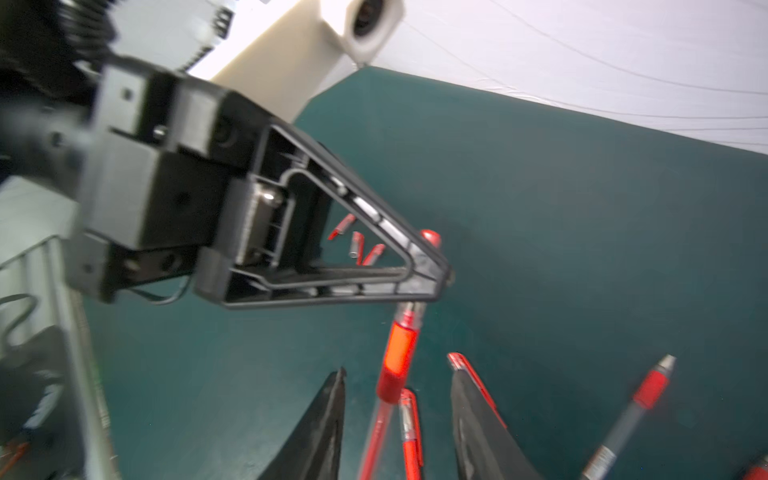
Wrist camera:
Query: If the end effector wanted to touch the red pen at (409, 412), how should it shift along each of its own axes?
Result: Go 0.5 inches right, 5.7 inches down and 3.3 inches forward.
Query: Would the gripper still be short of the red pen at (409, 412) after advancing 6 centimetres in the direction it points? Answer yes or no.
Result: Yes
